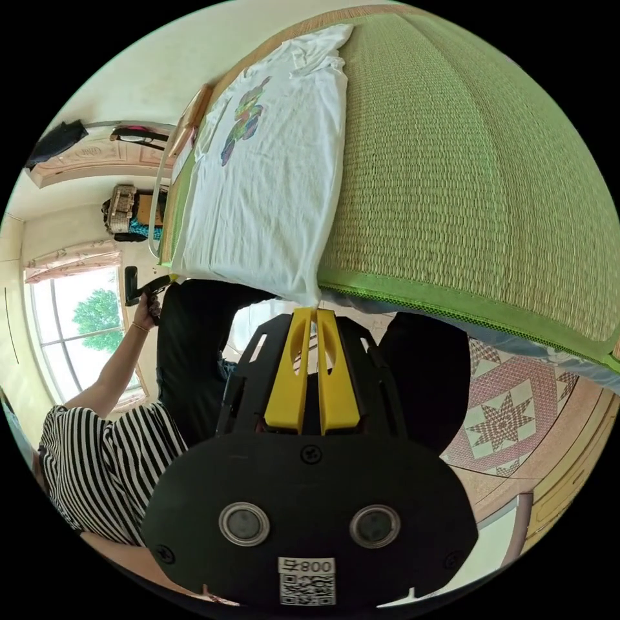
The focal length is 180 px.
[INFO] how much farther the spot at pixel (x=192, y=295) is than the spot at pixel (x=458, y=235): 14.4 inches
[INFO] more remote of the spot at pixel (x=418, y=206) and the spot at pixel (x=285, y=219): the spot at pixel (x=285, y=219)
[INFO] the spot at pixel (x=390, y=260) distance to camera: 5.6 inches
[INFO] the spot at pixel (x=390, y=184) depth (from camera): 5.2 inches
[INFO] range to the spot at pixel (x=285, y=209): 8.2 inches
